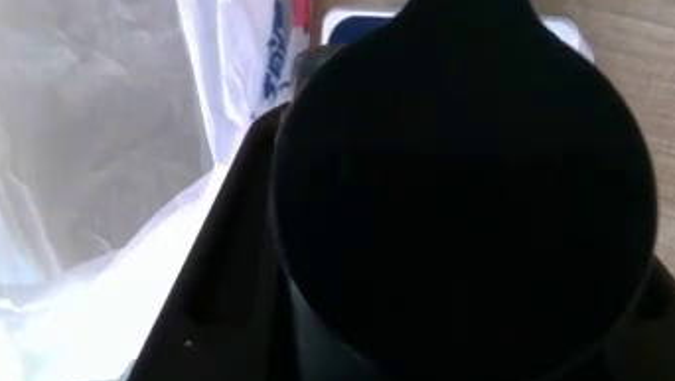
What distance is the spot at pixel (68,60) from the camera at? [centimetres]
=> 37.9
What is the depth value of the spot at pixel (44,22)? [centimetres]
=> 38.1
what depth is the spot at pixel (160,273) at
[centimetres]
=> 28.1
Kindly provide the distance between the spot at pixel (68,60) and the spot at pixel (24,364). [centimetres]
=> 18.3
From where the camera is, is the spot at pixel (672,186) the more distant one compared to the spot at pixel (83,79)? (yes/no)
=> no
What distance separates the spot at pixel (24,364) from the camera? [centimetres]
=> 28.6
